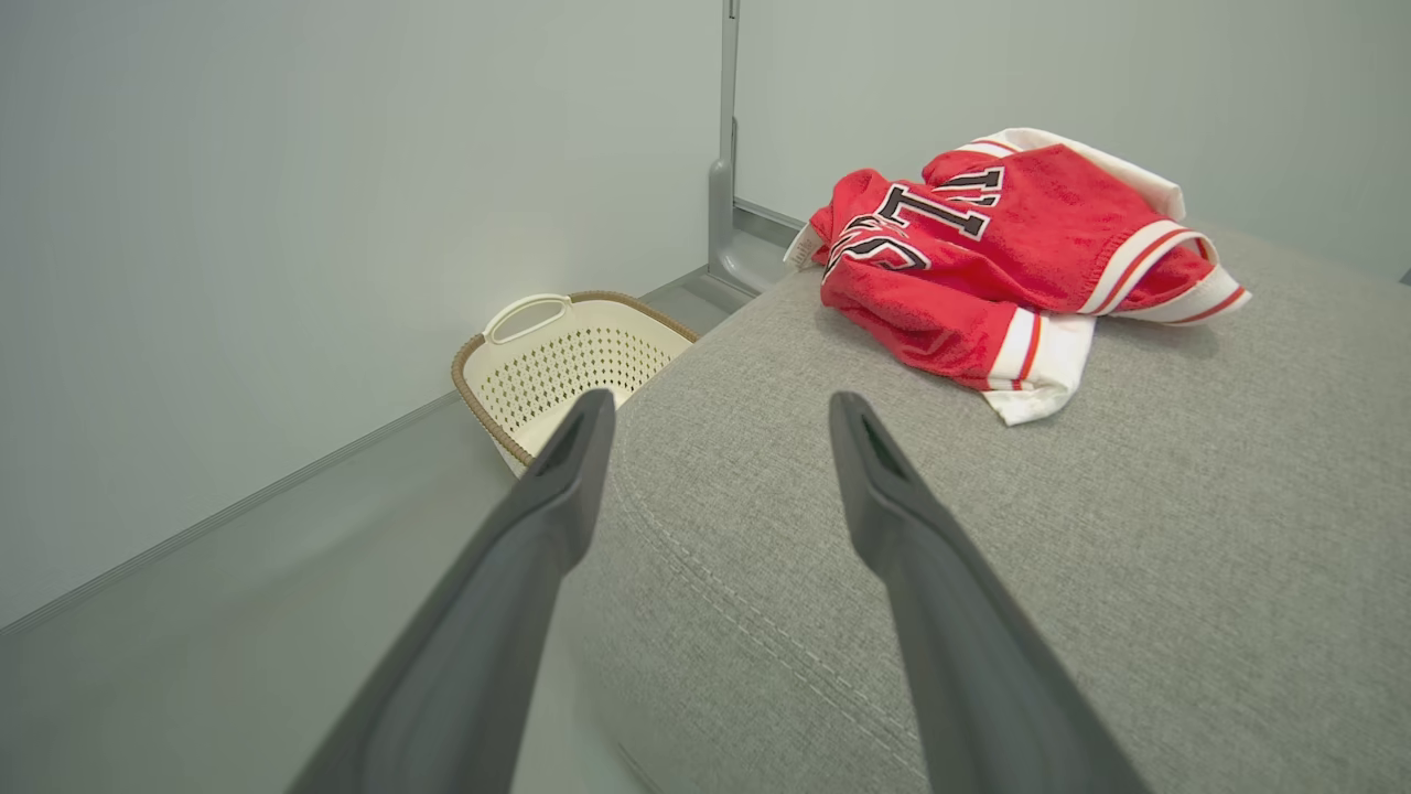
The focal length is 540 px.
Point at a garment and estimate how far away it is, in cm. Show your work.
Location: (977, 257)
Endpoints: (874, 337), (1157, 176)
Apparent size = √((1157 − 874)² + (337 − 176)²) = 326 px
True size ≈ 17.0 cm
Distance = focal length × true size / apparent size = 540 × 17.0 / 326 = 28.2 cm
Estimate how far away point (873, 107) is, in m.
0.845
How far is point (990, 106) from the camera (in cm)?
73.4
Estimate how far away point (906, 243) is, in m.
0.263
